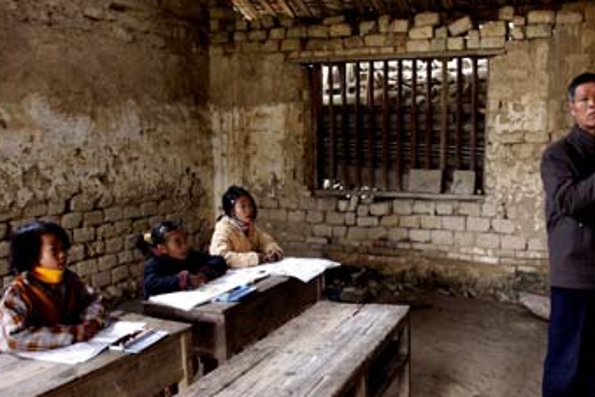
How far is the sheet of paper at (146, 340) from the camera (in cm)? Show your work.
Edge pixels: (126, 353), (162, 330)
Real size ≈ 19.4 cm
Size in the image = √((162 − 126)² + (353 − 330)²) = 43 px
Focal length ≈ 540 px
Depth = focal length × real size ÷ size in the image = 540 × 19.4 ÷ 43 = 243.6 cm
